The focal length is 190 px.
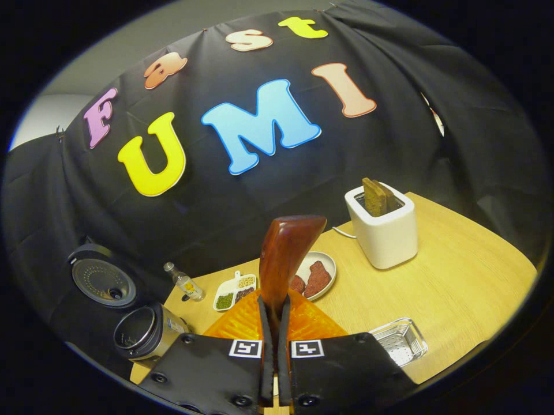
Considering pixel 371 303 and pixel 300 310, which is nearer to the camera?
pixel 300 310

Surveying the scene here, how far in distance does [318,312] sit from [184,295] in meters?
0.78

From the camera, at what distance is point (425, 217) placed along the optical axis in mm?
450

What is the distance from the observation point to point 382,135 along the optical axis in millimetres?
599

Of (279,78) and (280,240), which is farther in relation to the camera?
(279,78)

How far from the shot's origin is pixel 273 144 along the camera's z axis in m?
0.63

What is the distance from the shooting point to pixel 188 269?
0.80m

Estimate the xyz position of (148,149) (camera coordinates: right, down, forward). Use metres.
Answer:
(-0.541, -0.282, 0.596)

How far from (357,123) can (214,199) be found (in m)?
0.65

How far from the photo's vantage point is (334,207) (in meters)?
0.71

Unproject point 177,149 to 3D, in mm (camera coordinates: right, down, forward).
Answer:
(-387, -260, 610)

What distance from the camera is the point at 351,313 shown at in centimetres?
31.0

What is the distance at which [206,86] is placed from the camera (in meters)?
0.54

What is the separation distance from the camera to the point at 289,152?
637 mm

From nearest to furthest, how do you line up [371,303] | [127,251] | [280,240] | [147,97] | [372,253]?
[280,240] < [371,303] < [372,253] < [147,97] < [127,251]

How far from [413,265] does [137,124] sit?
1120 millimetres

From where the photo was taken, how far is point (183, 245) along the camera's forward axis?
751 mm

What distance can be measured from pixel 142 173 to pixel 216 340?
806mm

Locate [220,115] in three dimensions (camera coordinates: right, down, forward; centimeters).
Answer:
(-20.9, -39.3, 58.6)

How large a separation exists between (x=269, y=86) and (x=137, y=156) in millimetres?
629

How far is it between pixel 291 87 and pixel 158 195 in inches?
28.64

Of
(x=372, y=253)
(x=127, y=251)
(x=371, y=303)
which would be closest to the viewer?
(x=371, y=303)

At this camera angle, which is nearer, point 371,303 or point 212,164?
point 371,303
